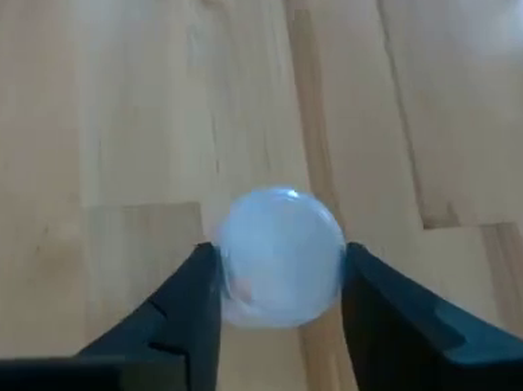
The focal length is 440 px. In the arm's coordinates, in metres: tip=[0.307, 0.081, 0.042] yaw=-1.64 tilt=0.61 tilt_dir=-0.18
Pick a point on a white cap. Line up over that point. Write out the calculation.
White cap: at (280, 242)
Where the gripper would land: (293, 273)
Error right in the image ≈ -0.003 m
Error up in the image ≈ 0.007 m
Image right, in the arm's axes = (cos(yaw), sin(yaw)) = (cos(-1.64), sin(-1.64)) = (-0.069, -0.998)
Image up, in the arm's axes = (-sin(yaw), cos(yaw)) = (0.998, -0.069)
Move = error right × image right + error up × image up = -0.003 × (-0.069, -0.998) + 0.007 × (0.998, -0.069) = (0.007, 0.003) m
Target = tip + move = (0.307, 0.081) + (0.007, 0.003) = (0.314, 0.084) m
Distance to move = √(0.007² + 0.003²) = 0.008 m
Lined up already (within 0.02 m)? 0.008 < 0.02, so yes
